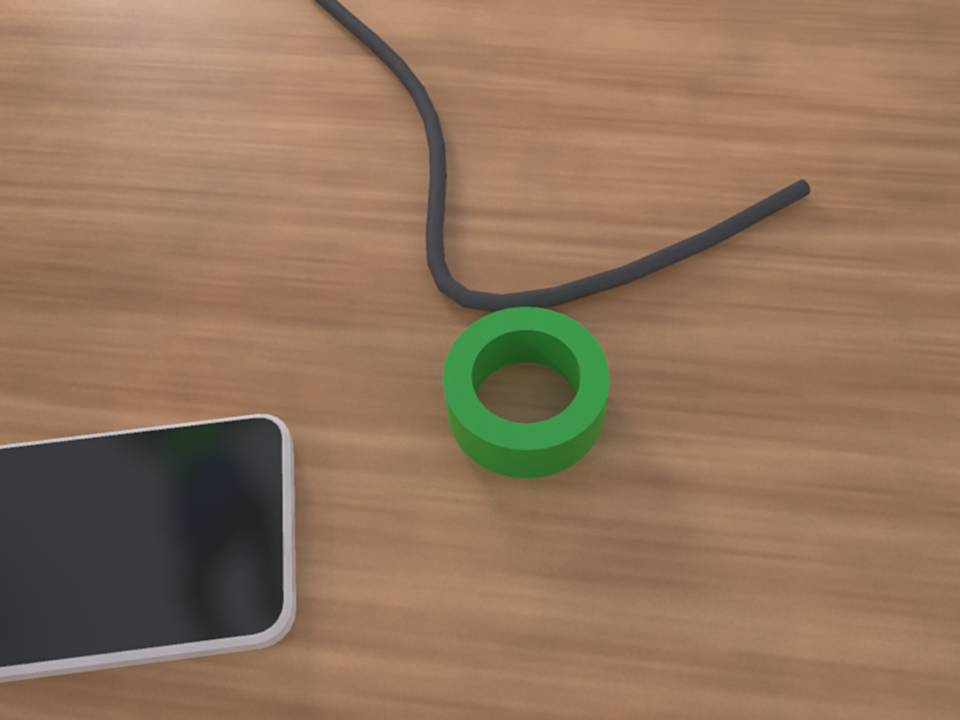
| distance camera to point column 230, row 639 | 25 cm. |
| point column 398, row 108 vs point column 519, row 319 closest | Point column 519, row 319. |
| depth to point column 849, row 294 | 31 cm. |
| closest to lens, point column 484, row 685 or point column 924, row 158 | Point column 484, row 685. |
